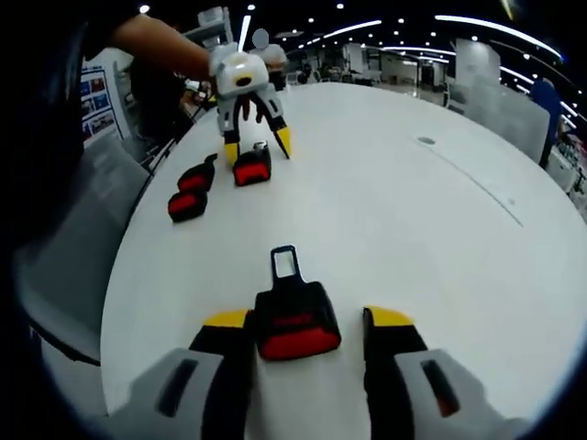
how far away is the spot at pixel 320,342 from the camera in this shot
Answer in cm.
9.0 centimeters.
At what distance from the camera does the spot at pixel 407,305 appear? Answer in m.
0.120 meters.
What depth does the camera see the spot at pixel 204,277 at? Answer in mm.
162 millimeters.
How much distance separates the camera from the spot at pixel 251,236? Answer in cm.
19.0 centimeters.
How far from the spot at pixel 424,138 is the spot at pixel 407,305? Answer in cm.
37.2 centimeters.
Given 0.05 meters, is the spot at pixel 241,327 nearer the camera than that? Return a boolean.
False
